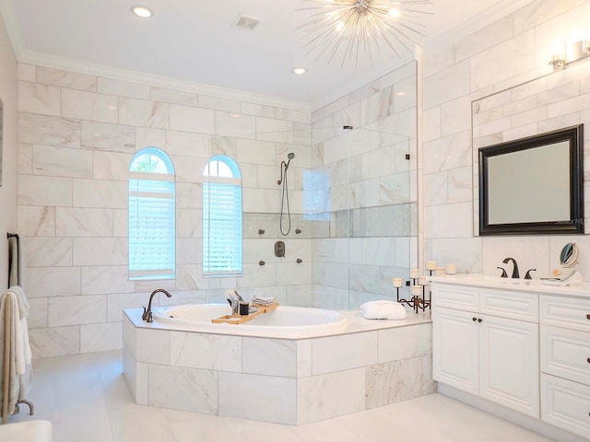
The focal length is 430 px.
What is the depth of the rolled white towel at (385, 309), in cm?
329.5
